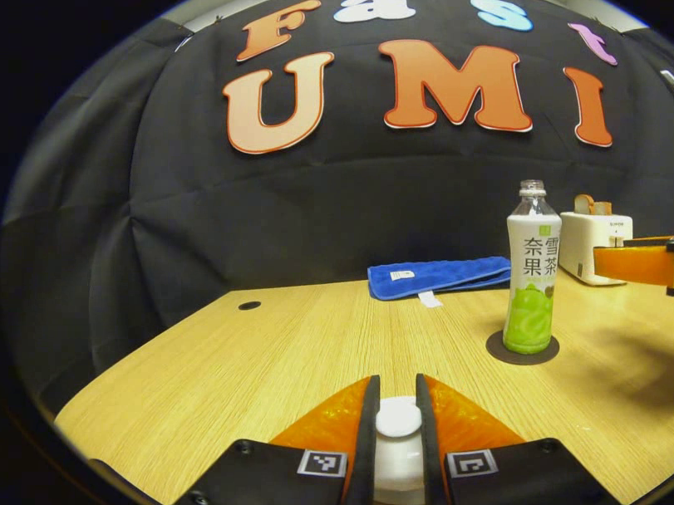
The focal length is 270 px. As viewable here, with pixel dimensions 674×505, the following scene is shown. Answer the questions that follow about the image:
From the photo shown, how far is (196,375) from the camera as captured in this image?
0.301 meters

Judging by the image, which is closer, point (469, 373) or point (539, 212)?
point (539, 212)

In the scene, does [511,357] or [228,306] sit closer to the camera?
[511,357]

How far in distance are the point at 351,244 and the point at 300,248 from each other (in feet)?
0.433

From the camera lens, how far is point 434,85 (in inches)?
19.15

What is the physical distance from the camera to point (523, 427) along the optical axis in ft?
0.426

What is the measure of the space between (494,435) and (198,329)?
0.556 metres

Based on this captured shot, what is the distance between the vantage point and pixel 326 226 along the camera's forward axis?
2.142ft

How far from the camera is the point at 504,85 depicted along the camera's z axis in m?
0.436

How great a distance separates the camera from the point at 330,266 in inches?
26.96

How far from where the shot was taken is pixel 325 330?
0.436 m

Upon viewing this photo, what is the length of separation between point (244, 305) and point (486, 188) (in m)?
0.664

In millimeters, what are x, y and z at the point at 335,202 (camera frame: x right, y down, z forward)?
(-7, -137, 631)

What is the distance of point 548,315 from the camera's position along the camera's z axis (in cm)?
21.9

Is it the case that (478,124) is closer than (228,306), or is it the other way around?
(478,124)

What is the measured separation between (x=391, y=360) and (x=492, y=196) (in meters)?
0.492

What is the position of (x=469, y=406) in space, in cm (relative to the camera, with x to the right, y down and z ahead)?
(5.8, 8.2, 9.3)
